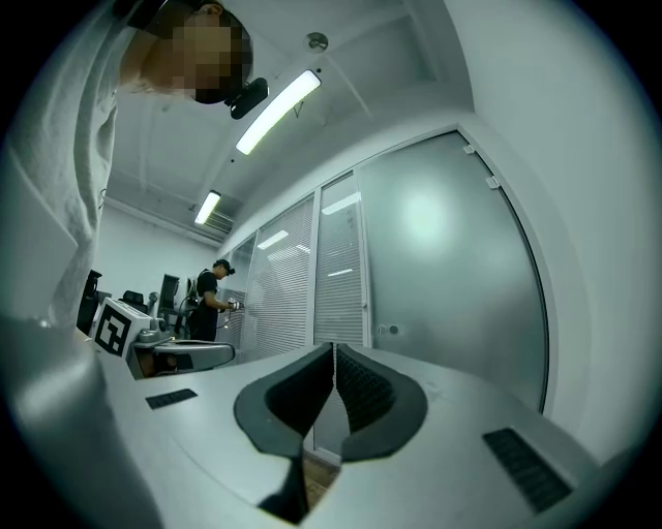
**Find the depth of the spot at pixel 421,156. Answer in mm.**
877

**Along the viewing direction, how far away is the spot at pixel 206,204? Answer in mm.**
2203

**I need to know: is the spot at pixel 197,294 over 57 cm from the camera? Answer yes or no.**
Yes.

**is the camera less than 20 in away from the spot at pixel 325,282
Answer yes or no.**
No.

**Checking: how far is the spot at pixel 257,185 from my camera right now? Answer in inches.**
117.1

